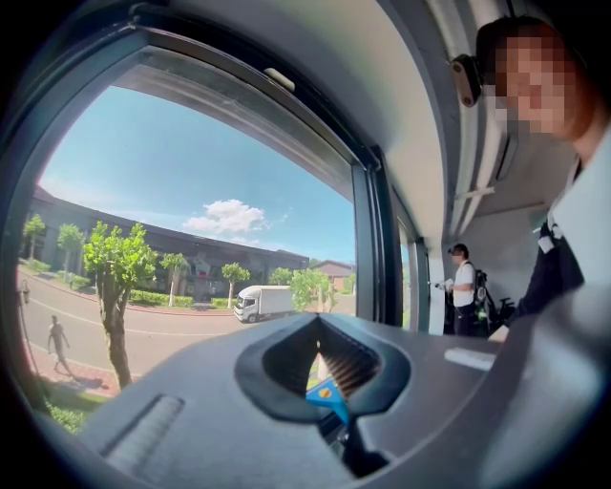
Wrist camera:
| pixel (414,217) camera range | 45 inches |
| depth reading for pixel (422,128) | 15 inches |
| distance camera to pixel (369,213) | 17 inches |
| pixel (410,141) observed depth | 18 inches |
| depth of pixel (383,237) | 16 inches |
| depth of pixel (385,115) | 14 inches |
